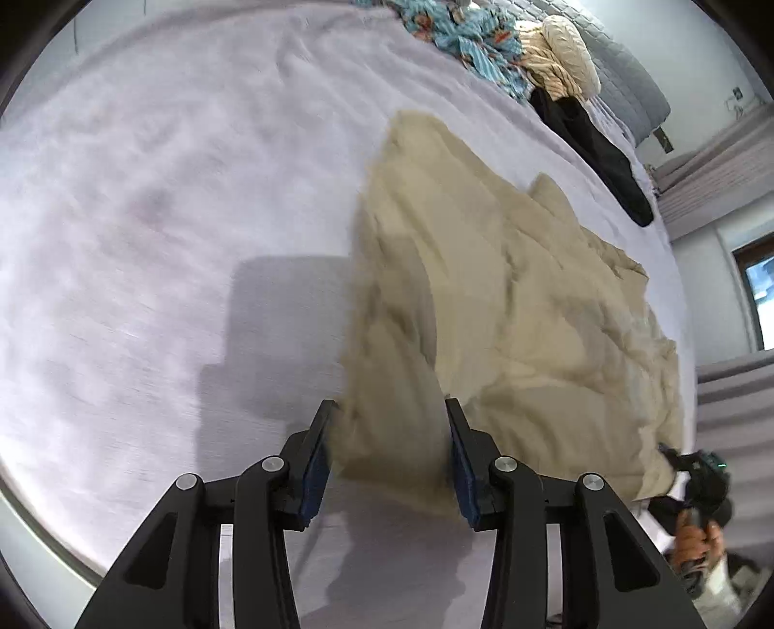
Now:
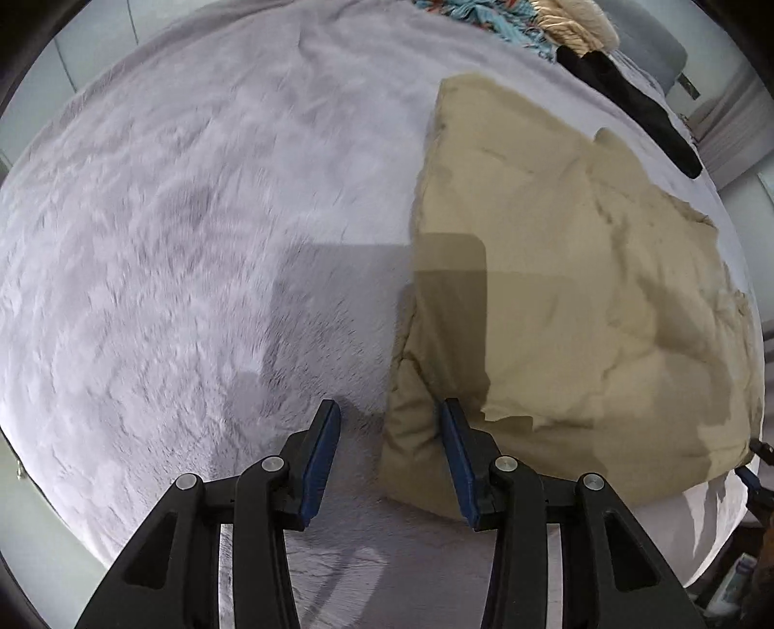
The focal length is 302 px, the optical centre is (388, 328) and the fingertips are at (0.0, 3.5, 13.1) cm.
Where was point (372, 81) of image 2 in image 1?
[331, 106]
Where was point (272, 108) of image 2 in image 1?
[238, 122]
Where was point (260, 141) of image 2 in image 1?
[220, 153]
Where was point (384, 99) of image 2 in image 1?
[336, 126]
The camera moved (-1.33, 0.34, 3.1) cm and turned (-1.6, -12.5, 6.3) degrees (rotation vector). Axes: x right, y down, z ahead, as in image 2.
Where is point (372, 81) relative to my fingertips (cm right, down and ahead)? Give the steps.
Match in image 1: (331, 106)
Lens distortion: too large to triangulate
Depth by eye ≈ 19.5 cm
Right of the camera ≈ -1.4 cm
Down from the camera ≈ -21.4 cm
Offset = (right, down, depth) - fingertips = (-1.4, -21.4, 19.5) - (0.0, 3.5, 13.1) = (-1.4, -24.9, 6.4) cm
Between the fingers? no
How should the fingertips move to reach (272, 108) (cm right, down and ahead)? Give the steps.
Match in image 1: (238, 122)
Lens distortion: too large to triangulate
Depth by eye ≈ 17.0 cm
Right of the camera ≈ -8.7 cm
Down from the camera ≈ -16.6 cm
Offset = (right, down, depth) - fingertips = (-8.7, -16.6, 17.0) - (0.0, 3.5, 13.1) = (-8.7, -20.1, 3.9) cm
Between the fingers? no
